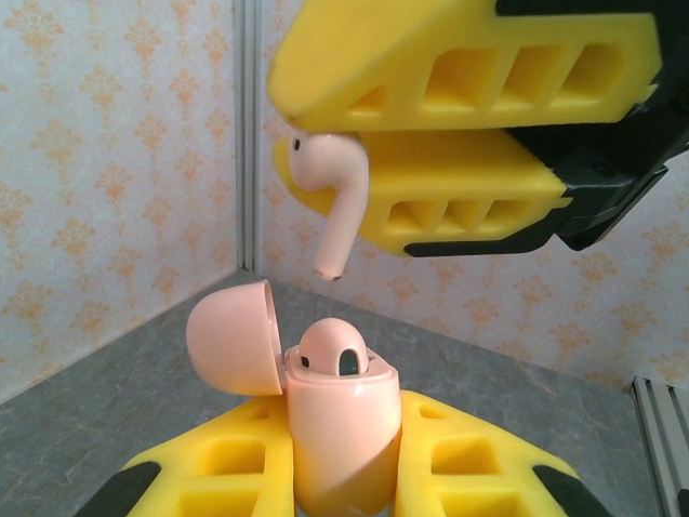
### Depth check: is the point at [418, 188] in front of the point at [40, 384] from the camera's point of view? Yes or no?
Yes.

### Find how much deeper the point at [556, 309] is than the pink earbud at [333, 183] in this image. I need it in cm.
About 59.8 cm.

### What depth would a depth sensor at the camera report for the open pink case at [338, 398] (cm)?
About 6.6 cm.

